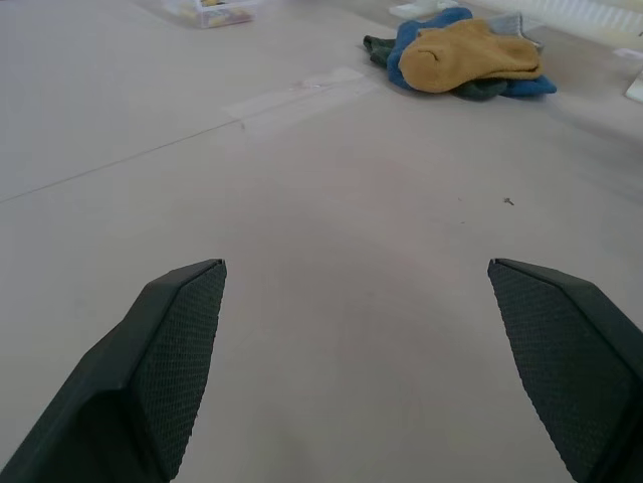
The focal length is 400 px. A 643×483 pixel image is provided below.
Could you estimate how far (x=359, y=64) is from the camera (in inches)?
17.97

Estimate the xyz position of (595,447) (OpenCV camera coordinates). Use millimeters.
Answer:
(45, 33, 64)

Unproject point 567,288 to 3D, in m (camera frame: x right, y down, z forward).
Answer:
(0.046, 0.008, 0.073)

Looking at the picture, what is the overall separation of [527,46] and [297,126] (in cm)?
29.9

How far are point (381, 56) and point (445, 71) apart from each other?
81 millimetres

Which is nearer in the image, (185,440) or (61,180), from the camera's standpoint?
(185,440)

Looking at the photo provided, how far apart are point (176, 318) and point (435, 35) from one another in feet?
1.519

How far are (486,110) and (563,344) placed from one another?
1.265 feet

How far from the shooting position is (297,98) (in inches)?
14.94

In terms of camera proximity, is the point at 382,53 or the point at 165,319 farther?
the point at 382,53

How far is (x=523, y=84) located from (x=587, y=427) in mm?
450

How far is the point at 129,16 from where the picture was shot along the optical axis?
1.642 feet

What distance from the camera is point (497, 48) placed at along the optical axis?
1.429 feet

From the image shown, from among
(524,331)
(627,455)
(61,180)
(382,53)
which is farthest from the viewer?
(382,53)

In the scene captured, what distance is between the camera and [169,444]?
67 millimetres

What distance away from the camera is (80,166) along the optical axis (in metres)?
0.271

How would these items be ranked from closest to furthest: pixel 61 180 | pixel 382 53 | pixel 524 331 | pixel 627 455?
pixel 627 455 < pixel 524 331 < pixel 61 180 < pixel 382 53

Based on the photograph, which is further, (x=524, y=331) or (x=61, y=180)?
(x=61, y=180)

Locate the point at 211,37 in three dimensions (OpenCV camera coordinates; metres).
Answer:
(-0.132, -0.251, 0.475)

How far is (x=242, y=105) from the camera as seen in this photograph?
35.8 cm

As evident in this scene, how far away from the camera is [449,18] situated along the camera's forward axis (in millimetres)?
482

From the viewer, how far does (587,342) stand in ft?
0.216

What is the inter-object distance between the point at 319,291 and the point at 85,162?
0.196m
